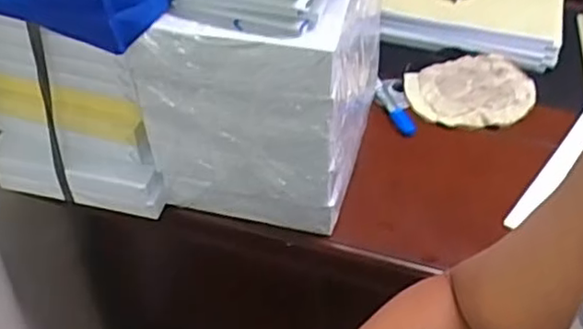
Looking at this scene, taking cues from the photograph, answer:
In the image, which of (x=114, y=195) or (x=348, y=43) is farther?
(x=114, y=195)

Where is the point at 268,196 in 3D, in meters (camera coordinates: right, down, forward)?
(-0.027, 0.038, 0.782)

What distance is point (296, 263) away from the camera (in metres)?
0.83

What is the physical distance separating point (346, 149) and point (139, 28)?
26.8 centimetres

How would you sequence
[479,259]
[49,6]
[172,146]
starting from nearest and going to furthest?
[479,259] < [49,6] < [172,146]

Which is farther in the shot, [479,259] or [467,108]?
[467,108]

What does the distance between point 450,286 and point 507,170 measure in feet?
1.53

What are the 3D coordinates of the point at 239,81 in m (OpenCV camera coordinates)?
(-0.051, -0.082, 0.661)

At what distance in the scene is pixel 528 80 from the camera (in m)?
0.97

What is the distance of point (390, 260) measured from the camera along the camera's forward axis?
789 mm

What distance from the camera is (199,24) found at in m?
0.64

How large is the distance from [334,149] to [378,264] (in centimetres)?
16.7

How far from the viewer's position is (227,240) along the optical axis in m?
0.87

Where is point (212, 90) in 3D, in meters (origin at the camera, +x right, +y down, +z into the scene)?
(-0.081, -0.075, 0.681)

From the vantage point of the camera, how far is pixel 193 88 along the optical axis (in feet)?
2.24

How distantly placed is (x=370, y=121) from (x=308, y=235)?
0.21 metres

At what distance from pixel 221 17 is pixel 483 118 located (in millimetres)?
445

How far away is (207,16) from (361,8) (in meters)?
0.18

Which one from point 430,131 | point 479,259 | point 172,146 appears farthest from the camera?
point 430,131

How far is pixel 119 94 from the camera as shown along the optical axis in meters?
0.76

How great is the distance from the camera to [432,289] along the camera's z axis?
42.3 cm

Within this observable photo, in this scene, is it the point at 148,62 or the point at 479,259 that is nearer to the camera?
the point at 479,259

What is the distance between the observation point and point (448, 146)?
2.950 feet
